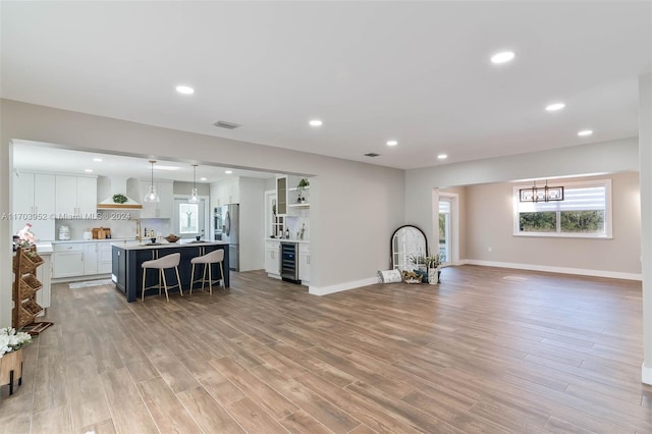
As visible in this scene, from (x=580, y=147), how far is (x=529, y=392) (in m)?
4.52

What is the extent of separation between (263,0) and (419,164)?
19.2 ft

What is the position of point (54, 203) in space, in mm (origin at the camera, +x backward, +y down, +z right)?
(-7465, -329, -6493)

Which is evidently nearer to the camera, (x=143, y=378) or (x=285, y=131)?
(x=143, y=378)

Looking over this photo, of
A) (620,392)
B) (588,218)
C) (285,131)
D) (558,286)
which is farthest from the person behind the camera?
(588,218)

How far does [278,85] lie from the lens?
9.29 ft

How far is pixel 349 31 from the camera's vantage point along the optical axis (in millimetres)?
2025

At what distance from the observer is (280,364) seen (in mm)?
3074

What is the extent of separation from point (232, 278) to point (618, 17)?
7600mm

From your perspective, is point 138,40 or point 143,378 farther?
point 143,378

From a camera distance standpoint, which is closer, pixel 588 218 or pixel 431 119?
pixel 431 119

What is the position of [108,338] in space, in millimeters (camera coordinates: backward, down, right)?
(-3775, 1473, -2631)

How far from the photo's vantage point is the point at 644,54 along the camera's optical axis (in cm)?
234

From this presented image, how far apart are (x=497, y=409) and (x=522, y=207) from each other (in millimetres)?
7921

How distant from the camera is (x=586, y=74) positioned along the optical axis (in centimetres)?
268

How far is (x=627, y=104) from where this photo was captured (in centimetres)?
338

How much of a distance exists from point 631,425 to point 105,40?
4406mm

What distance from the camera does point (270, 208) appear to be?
29.3ft

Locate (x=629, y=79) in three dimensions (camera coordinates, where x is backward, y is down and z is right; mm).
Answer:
(-2775, -1218, 2695)

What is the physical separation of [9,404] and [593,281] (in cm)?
942

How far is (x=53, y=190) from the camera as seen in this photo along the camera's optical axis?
294 inches

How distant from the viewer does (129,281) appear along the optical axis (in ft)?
18.3

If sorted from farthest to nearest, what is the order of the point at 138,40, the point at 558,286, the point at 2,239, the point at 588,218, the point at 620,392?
the point at 588,218, the point at 558,286, the point at 2,239, the point at 620,392, the point at 138,40
